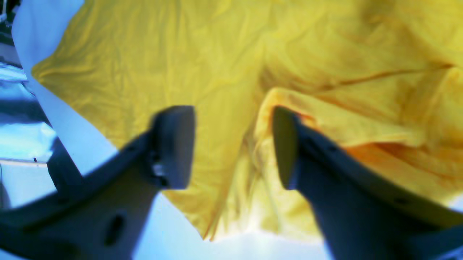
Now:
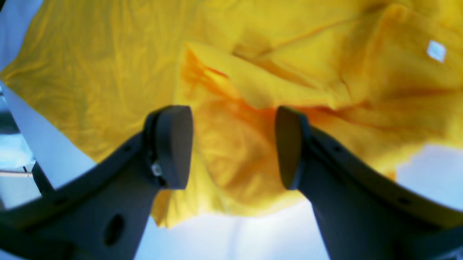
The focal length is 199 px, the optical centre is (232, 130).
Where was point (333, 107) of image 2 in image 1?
[385, 140]
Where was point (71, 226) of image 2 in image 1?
on the gripper
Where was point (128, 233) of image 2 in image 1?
on the gripper
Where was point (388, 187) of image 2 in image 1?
on the gripper
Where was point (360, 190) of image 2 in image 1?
on the gripper
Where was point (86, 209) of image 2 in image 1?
on the gripper
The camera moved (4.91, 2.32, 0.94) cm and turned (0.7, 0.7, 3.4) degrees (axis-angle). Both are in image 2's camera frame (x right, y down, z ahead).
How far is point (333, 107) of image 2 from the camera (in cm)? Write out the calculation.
Same point in image 1: (385, 140)
Lens distortion: small
Without the rotation = (385, 140) rotated by (-0.7, -0.7, -3.4) degrees = (382, 133)
Shift in x = 382 - 333 = 49 px
Pixels from centre = 382 - 232 = 150 px
Depth = (focal length × move right - pixels from centre × move ahead) / shift = (199 × 4.91 - 150 × 0.94) / 49 = (977.09 - 141) / 49 = 836.09 / 49 = 17.1 cm
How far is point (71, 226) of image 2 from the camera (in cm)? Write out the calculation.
Same point in image 1: it moves with the camera, so can't triangulate
Depth by eye ≈ 5.0 cm
